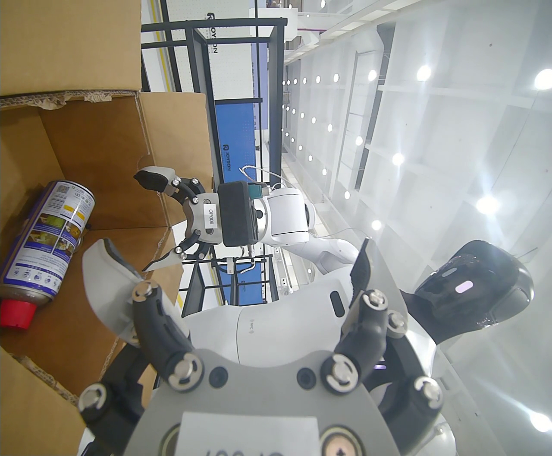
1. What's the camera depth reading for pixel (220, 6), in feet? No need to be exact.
7 feet
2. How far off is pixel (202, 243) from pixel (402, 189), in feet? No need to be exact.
16 feet
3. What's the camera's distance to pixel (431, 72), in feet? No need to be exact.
11 feet
